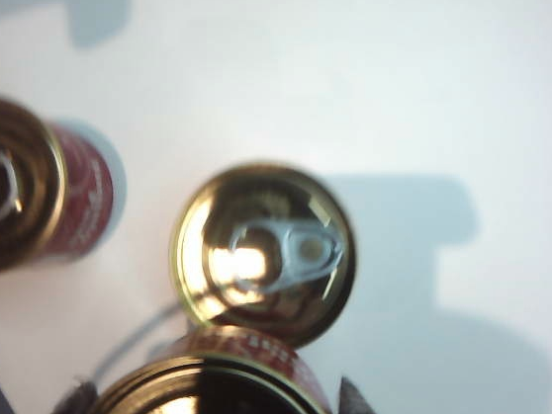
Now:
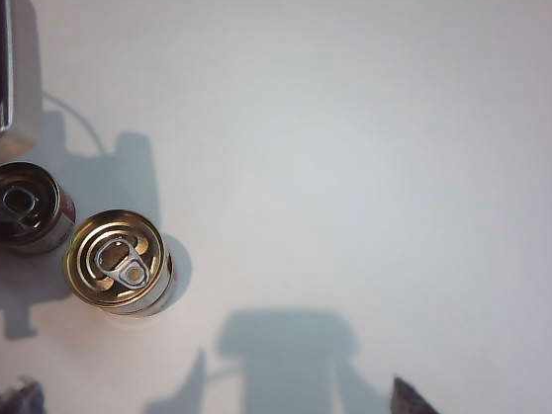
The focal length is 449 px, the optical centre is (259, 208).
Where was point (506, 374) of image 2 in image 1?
out of view
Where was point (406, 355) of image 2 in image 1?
out of view
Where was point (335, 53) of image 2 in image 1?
out of view
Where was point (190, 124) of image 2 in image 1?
out of view
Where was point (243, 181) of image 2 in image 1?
[499, 90]
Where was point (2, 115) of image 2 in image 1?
moved
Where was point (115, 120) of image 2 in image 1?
out of view
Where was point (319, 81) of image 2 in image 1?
out of view
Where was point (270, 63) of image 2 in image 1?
out of view
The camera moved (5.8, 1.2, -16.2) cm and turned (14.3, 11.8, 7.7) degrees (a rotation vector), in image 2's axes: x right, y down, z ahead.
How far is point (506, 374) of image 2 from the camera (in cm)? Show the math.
In image 1: out of view, so can't triangulate
Depth: about 31.3 cm
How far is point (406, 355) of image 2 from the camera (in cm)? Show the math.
In image 1: out of view, so can't triangulate
Depth: about 31.1 cm
